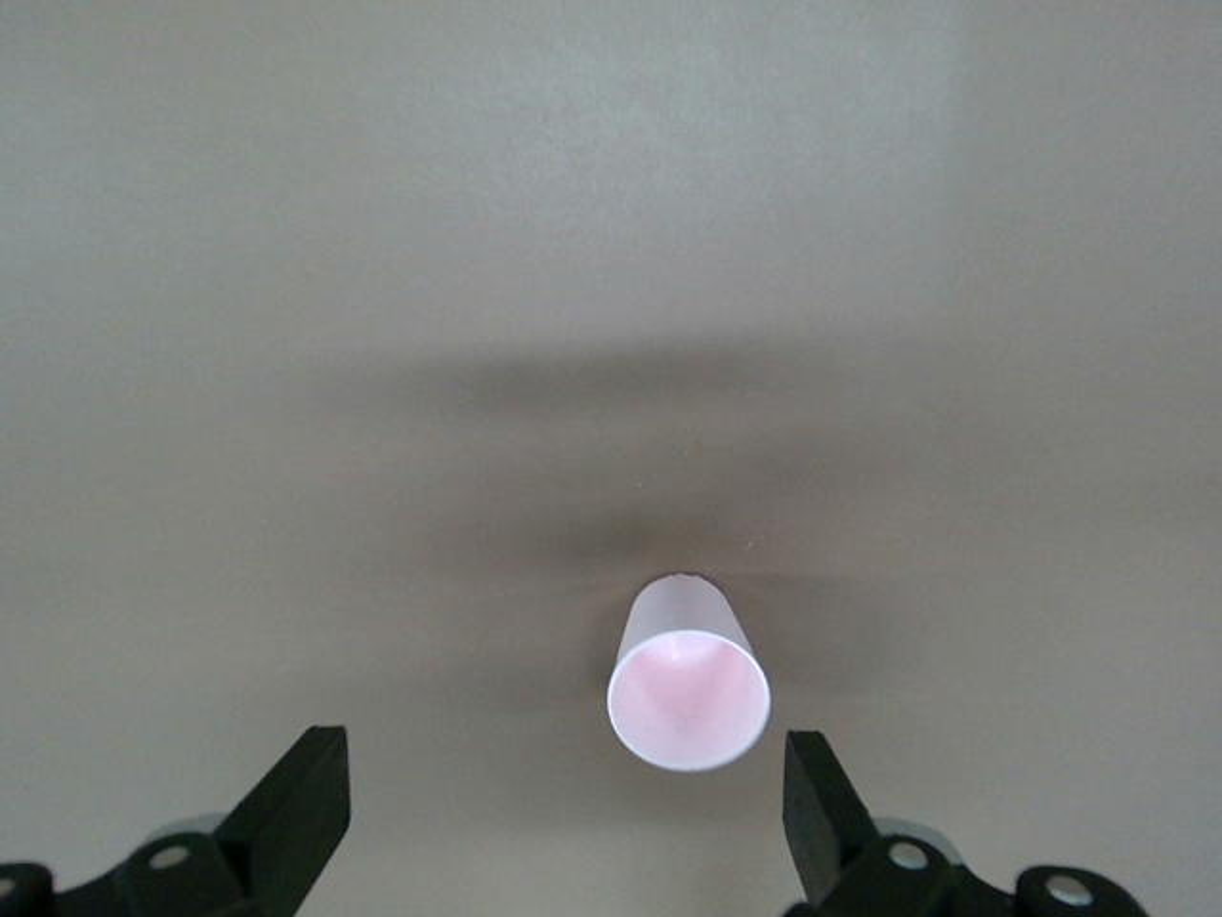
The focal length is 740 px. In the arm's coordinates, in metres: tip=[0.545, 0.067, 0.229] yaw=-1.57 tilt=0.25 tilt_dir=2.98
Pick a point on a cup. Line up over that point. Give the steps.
Cup: pixel (688, 675)
Spot straight below the gripper: (613, 437)
Gap right in the picture ≈ 0.039 m
Gap up in the picture ≈ -0.132 m
Picture right, in the arm's axes = (cos(yaw), sin(yaw)) = (cos(-1.57), sin(-1.57)) = (0.001, -1.000)
Picture up, in the arm's axes = (-sin(yaw), cos(yaw)) = (1.000, 0.001)
Move = gap right * picture right + gap up * picture up = 0.039 * (0.001, -1.000) + (-0.132) * (1.000, 0.001) = (-0.132, -0.039) m
New position = tip + move = (0.545, 0.067) + (-0.132, -0.039) = (0.413, 0.028) m
Length of the move = sqrt((-0.132)^2 + (-0.039)^2) = 0.138 m
Lined up to begin with (within 0.02 m)? 0.138 >= 0.02, so no
